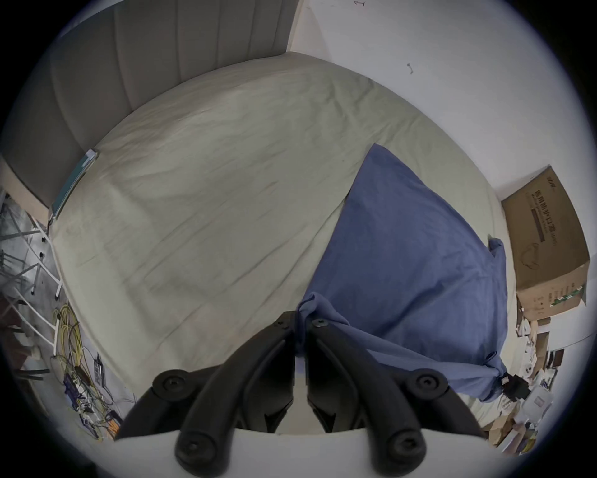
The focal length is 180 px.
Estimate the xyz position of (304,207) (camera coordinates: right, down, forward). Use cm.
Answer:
(0.8, -4.1, 21.7)

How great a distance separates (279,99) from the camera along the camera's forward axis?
0.30 metres

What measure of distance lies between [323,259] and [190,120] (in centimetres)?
33.6

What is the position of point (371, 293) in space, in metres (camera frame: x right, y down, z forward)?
(0.087, 0.064, 0.195)

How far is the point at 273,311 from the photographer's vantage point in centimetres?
16.7

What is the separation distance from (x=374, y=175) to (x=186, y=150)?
306 mm

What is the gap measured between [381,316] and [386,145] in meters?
0.34

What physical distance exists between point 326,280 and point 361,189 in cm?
14.8

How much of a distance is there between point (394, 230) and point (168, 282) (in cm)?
29.7

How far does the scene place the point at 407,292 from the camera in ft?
0.67

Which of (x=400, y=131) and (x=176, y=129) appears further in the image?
(x=400, y=131)

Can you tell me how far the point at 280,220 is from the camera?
0.666 ft

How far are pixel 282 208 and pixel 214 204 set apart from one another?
3.27 inches

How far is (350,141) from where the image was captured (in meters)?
0.29

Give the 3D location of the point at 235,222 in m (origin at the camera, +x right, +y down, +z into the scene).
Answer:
(-0.071, -0.020, 0.191)

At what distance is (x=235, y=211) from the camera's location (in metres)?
0.20

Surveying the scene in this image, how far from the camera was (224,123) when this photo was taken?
0.809 ft

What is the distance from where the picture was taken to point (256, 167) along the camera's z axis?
224 millimetres

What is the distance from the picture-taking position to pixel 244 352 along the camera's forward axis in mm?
63

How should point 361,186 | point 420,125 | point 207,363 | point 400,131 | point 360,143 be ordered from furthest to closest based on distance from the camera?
1. point 420,125
2. point 400,131
3. point 360,143
4. point 361,186
5. point 207,363

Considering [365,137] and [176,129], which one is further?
[365,137]

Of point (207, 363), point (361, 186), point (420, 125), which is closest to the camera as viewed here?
point (207, 363)

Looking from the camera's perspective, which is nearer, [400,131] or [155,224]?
[155,224]
